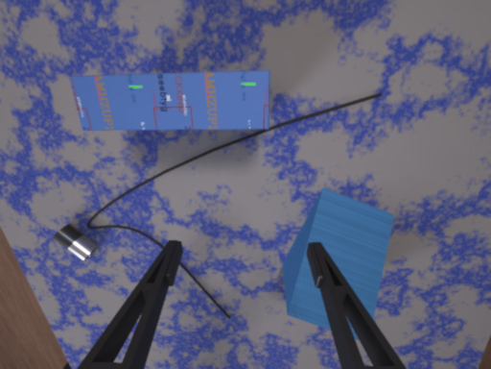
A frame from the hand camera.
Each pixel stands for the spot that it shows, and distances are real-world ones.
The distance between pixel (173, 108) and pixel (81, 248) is 11 inches.
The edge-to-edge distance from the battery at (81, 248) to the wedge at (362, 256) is 10 inches.
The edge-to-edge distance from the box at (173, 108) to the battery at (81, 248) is 8 inches.
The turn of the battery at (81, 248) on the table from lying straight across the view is 45°.
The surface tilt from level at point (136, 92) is 0°.
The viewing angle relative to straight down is 21°.
